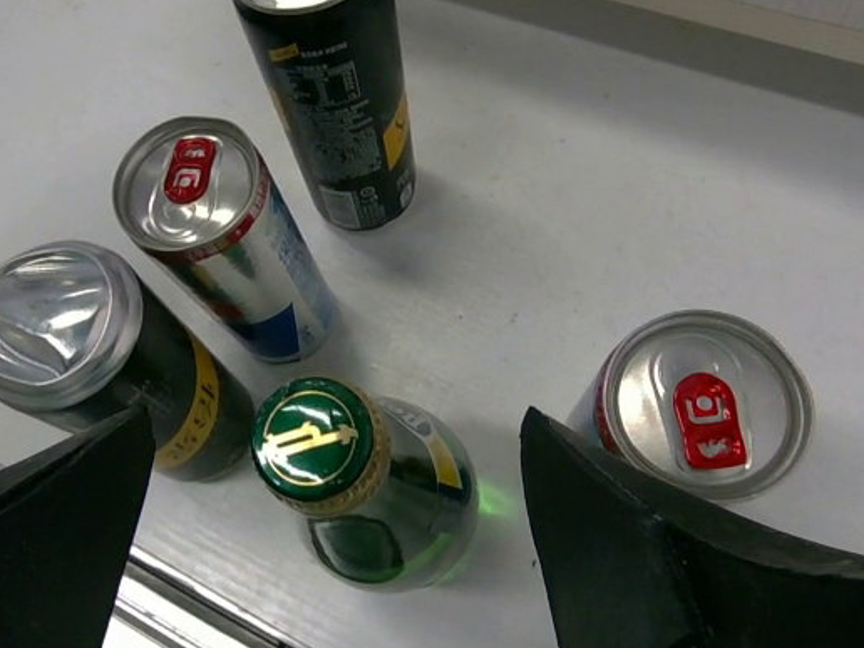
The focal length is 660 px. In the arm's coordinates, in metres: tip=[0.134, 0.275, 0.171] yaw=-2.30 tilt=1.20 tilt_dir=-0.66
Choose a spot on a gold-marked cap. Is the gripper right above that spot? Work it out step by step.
Gold-marked cap: pixel (318, 444)
Spot straight below the gripper: (333, 429)
Gap right in the picture ≈ 0.002 m
Gap up in the picture ≈ -0.007 m
Picture right, in the arm's axes = (cos(yaw), sin(yaw)) = (cos(-2.30), sin(-2.30)) = (-0.666, -0.746)
Picture up, in the arm's axes = (-sin(yaw), cos(yaw)) = (0.746, -0.666)
Move = gap right · picture right + gap up · picture up = 0.002 · (-0.666, -0.746) + (-0.007) · (0.746, -0.666) = (-0.007, 0.003) m
Target = tip + move = (0.134, 0.275) + (-0.007, 0.003) = (0.127, 0.278) m
Distance to move = √((-0.007)² + 0.003²) = 0.008 m
Lined up (within 0.02 m)? 0.008 < 0.02, so yes
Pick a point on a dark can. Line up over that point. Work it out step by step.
Dark can: pixel (315, 9)
Spot straight below the gripper: (333, 429)
Gap right in the picture ≈ -0.012 m
Gap up in the picture ≈ 0.144 m
Picture right, in the arm's axes = (cos(yaw), sin(yaw)) = (cos(-2.30), sin(-2.30)) = (-0.666, -0.746)
Picture up, in the arm's axes = (-sin(yaw), cos(yaw)) = (0.746, -0.666)
Move = gap right · picture right + gap up · picture up = -0.012 · (-0.666, -0.746) + 0.144 · (0.746, -0.666) = (0.115, -0.087) m
Target = tip + move = (0.134, 0.275) + (0.115, -0.087) = (0.249, 0.188) m
Distance to move = √(0.115² + (-0.087)²) = 0.144 m
Lined up already (within 0.02 m)? 0.144 ≥ 0.02, so no
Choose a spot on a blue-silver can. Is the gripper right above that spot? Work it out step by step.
Blue-silver can: pixel (196, 196)
Spot straight below the gripper: (333, 429)
Gap right in the picture ≈ -0.053 m
Gap up in the picture ≈ 0.085 m
Picture right, in the arm's axes = (cos(yaw), sin(yaw)) = (cos(-2.30), sin(-2.30)) = (-0.666, -0.746)
Picture up, in the arm's axes = (-sin(yaw), cos(yaw)) = (0.746, -0.666)
Move = gap right · picture right + gap up · picture up = -0.053 · (-0.666, -0.746) + 0.085 · (0.746, -0.666) = (0.099, -0.017) m
Target = tip + move = (0.134, 0.275) + (0.099, -0.017) = (0.233, 0.258) m
Distance to move = √(0.099² + (-0.017)²) = 0.100 m
Lined up (within 0.02 m)? 0.100 ≥ 0.02, so no
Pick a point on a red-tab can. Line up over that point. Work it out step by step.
Red-tab can: pixel (699, 397)
Spot straight below the gripper: (333, 429)
Gap right in the picture ≈ 0.088 m
Gap up in the picture ≈ 0.012 m
Picture right, in the arm's axes = (cos(yaw), sin(yaw)) = (cos(-2.30), sin(-2.30)) = (-0.666, -0.746)
Picture up, in the arm's axes = (-sin(yaw), cos(yaw)) = (0.746, -0.666)
Move = gap right · picture right + gap up · picture up = 0.088 · (-0.666, -0.746) + 0.012 · (0.746, -0.666) = (-0.050, -0.074) m
Target = tip + move = (0.134, 0.275) + (-0.050, -0.074) = (0.084, 0.201) m
Distance to move = √((-0.050)² + (-0.074)²) = 0.089 m
Lined up already (within 0.02 m)? 0.089 ≥ 0.02, so no
